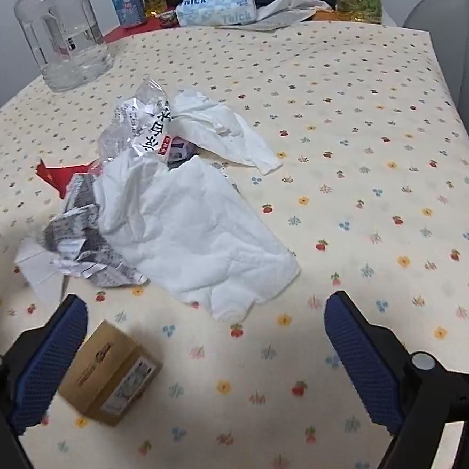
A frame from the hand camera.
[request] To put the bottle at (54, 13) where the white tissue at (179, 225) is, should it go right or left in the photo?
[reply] right
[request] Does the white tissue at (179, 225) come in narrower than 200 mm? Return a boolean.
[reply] true
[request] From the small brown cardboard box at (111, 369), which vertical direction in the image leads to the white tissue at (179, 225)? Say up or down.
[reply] up
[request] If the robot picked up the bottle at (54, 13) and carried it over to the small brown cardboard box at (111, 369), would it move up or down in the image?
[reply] down
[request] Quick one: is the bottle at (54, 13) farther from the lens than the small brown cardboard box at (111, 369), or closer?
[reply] farther
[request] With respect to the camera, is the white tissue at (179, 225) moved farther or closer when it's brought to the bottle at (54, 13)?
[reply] farther
